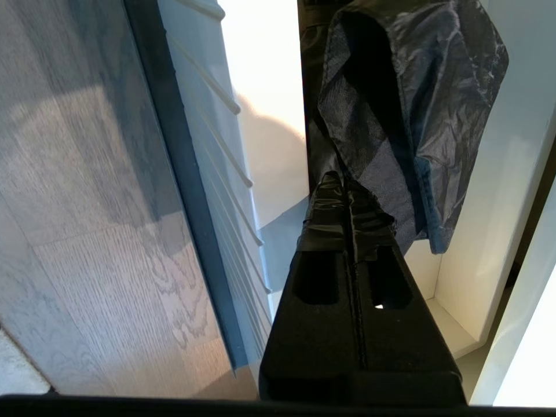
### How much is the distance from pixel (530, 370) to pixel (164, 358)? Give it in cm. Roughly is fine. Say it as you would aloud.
sixty-two centimetres

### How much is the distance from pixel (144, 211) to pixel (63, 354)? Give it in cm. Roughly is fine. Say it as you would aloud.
twenty-eight centimetres

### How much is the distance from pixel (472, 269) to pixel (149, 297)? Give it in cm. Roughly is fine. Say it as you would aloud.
forty-nine centimetres

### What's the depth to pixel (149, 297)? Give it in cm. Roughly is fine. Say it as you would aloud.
sixty-three centimetres

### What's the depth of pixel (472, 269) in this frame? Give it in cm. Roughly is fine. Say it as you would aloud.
thirty-five centimetres

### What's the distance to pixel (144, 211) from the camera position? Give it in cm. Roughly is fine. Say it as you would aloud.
fifty-five centimetres

